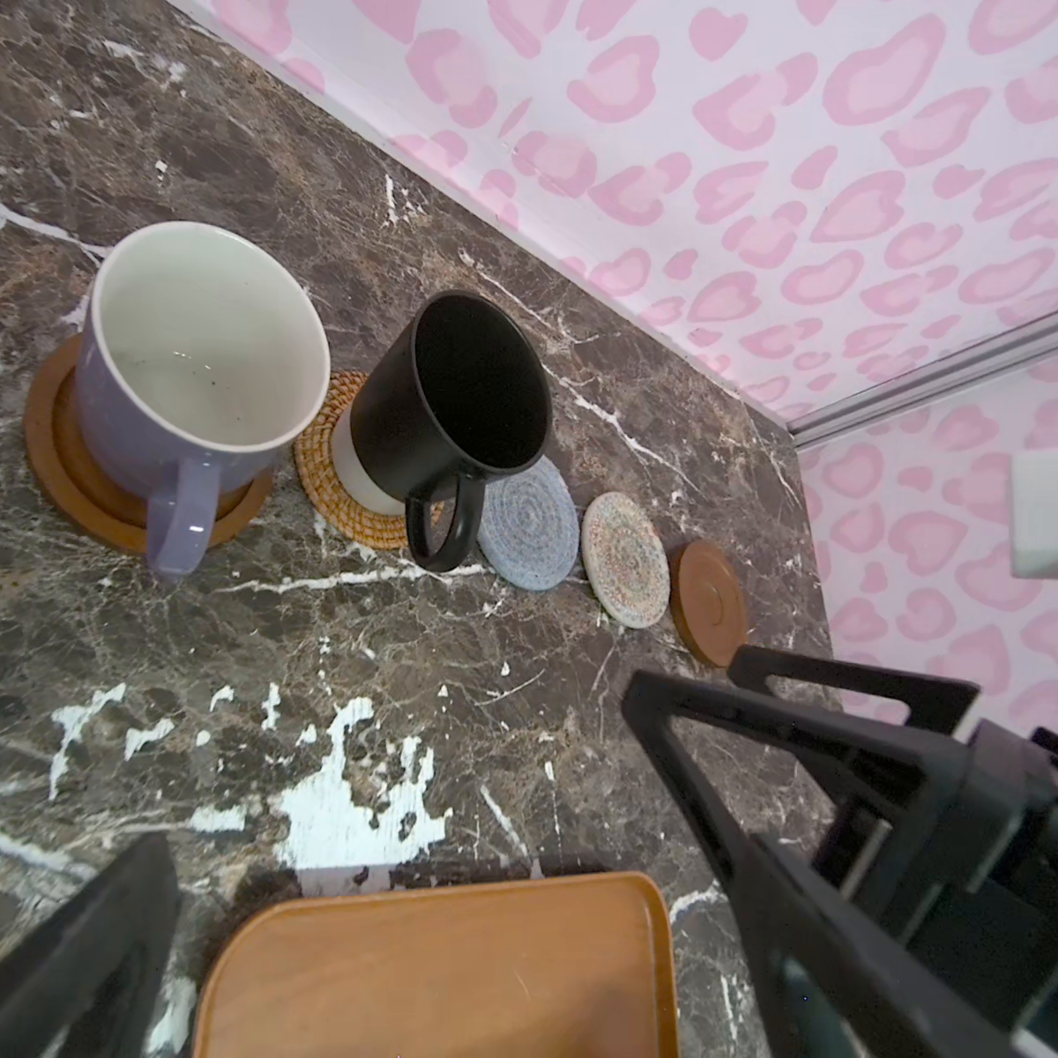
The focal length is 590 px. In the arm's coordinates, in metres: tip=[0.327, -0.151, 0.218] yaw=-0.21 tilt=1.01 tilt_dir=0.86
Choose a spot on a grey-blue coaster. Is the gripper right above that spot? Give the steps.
Grey-blue coaster: pixel (528, 531)
Going straight down, the gripper lands at: (141, 813)
Offset right in the picture ~ 0.224 m
Offset up in the picture ~ 0.164 m
Picture right, in the arm's axes = (cos(yaw), sin(yaw)) = (cos(-0.21), sin(-0.21)) = (0.978, -0.208)
Picture up, in the arm's axes = (-sin(yaw), cos(yaw)) = (0.208, 0.978)
Move = offset right * picture right + offset up * picture up = 0.224 * (0.978, -0.208) + 0.164 * (0.208, 0.978) = (0.253, 0.114) m
Target = tip + move = (0.327, -0.151) + (0.253, 0.114) = (0.580, -0.037) m
Length of the move = sqrt(0.253**2 + 0.114**2) = 0.277 m
Lined up (within 0.02 m)? 0.277 >= 0.02, so no
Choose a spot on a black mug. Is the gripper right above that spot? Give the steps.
Black mug: pixel (422, 438)
Going straight down, the gripper lands at: (141, 813)
Offset right in the picture ~ 0.072 m
Offset up in the picture ~ 0.146 m
Picture right, in the arm's axes = (cos(yaw), sin(yaw)) = (cos(-0.21), sin(-0.21)) = (0.978, -0.208)
Picture up, in the arm's axes = (-sin(yaw), cos(yaw)) = (0.208, 0.978)
Move = offset right * picture right + offset up * picture up = 0.072 * (0.978, -0.208) + 0.146 * (0.208, 0.978) = (0.101, 0.128) m
Target = tip + move = (0.327, -0.151) + (0.101, 0.128) = (0.428, -0.023) m
Length of the move = sqrt(0.101**2 + 0.128**2) = 0.163 m
Lined up (within 0.02 m)? 0.163 >= 0.02, so no
